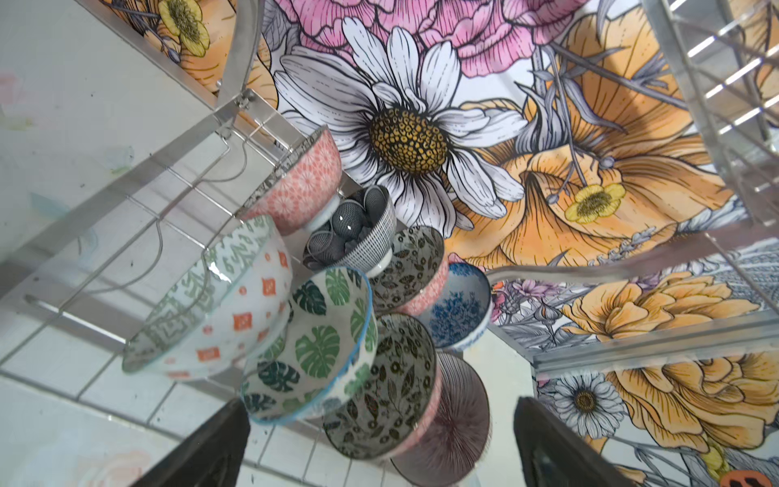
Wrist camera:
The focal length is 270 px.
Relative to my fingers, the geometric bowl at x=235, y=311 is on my left.
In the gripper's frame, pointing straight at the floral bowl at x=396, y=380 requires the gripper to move down.
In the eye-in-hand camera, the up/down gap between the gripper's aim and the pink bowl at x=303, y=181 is 0.041 meters up.
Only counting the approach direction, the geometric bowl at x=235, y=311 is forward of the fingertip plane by 0.055 meters.
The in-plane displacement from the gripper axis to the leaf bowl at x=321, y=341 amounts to 0.054 meters left and 0.093 meters down.
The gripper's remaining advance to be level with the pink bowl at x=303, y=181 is 0.157 meters.
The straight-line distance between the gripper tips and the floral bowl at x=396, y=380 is 0.193 meters.
